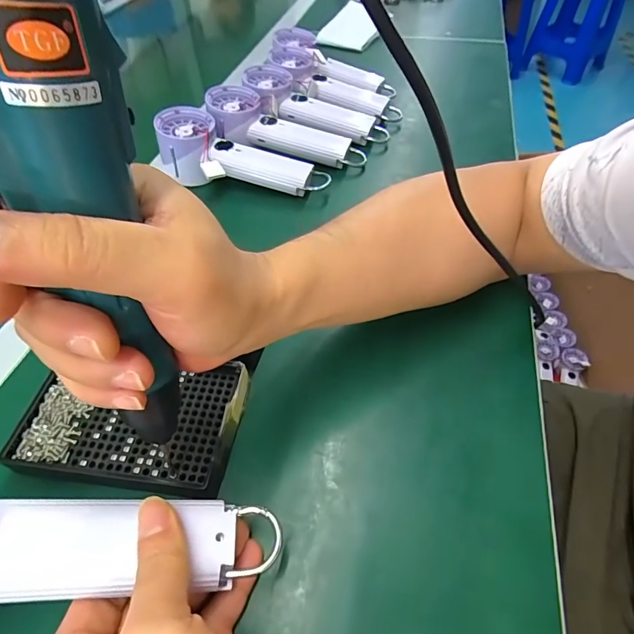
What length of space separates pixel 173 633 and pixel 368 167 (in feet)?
1.54

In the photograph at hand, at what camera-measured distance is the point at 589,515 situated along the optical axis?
0.37m

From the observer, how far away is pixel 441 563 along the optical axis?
232 mm

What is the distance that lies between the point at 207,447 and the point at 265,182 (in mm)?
295

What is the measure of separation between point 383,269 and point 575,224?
13.2 cm

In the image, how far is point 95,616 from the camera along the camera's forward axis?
177 millimetres

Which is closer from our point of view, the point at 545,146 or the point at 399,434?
the point at 399,434

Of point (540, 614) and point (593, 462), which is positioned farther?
point (593, 462)

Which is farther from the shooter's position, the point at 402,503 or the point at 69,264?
the point at 402,503

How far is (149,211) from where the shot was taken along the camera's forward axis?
0.15 meters

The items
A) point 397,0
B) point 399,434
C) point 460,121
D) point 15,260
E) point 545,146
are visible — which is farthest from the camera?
point 545,146

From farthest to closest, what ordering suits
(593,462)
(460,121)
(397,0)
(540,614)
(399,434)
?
1. (397,0)
2. (460,121)
3. (593,462)
4. (399,434)
5. (540,614)

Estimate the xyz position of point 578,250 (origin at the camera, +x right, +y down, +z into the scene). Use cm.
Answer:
(17.8, -4.5, 27.4)

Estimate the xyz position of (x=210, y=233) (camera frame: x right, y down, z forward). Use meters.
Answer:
(-0.041, -0.032, 0.154)

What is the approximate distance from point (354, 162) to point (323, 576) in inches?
16.48

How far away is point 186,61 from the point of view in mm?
1360

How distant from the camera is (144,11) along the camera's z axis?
116.4cm

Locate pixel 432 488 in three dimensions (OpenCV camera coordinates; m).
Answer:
(0.073, 0.109, 0.256)

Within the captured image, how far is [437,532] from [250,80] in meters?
0.54

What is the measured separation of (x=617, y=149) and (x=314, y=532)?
29.0 cm

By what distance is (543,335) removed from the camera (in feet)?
3.85

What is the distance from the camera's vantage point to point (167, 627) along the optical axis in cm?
13.9

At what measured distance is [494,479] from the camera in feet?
0.84
